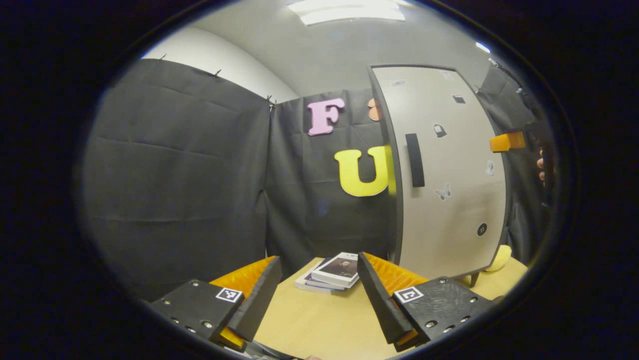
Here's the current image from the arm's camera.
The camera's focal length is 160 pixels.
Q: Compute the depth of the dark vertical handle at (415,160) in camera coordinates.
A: 32 cm
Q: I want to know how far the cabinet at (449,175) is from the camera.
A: 32 cm
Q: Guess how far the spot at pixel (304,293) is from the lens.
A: 51 cm
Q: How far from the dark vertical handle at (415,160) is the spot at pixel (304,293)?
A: 68 cm
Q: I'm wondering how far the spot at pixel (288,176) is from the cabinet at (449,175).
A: 93 cm
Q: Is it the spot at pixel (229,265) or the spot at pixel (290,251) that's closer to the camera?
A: the spot at pixel (229,265)
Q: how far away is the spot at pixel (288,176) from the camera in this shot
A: 107 cm
